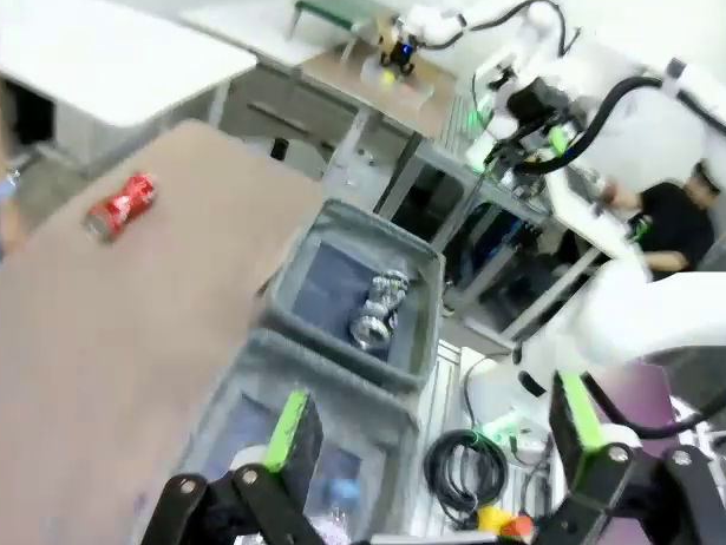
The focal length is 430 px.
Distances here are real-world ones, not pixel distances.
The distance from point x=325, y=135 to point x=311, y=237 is two hundred twenty-seven centimetres.
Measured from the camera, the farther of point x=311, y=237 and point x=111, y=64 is point x=111, y=64.
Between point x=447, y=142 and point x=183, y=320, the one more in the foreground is point x=183, y=320.
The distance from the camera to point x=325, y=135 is two hundred seventy-eight centimetres.
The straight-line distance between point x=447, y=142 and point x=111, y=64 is one hundred thirty-four centimetres.
